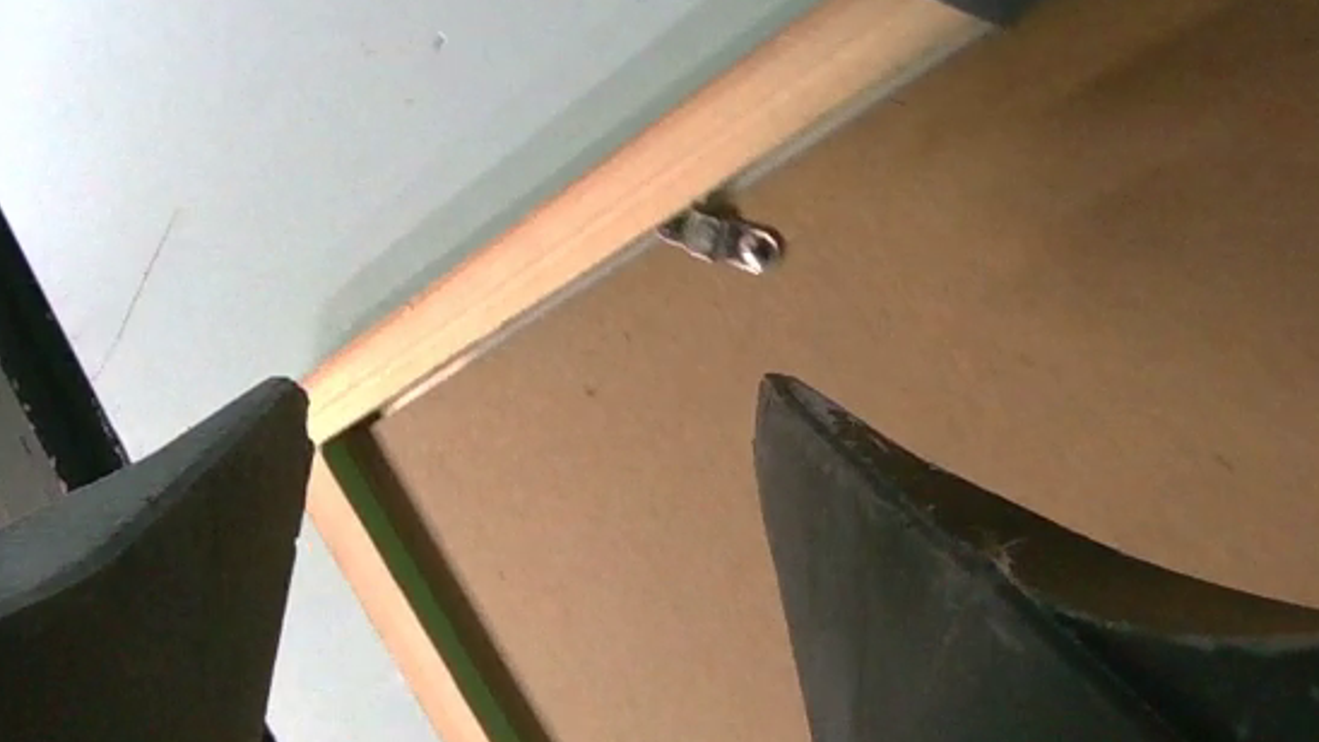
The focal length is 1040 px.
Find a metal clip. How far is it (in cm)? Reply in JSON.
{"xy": [713, 234], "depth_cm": 18.1}
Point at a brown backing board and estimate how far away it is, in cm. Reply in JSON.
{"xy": [1158, 283], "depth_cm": 14.6}
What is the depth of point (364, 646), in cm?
27.7
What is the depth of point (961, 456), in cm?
16.8
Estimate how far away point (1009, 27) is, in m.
0.148
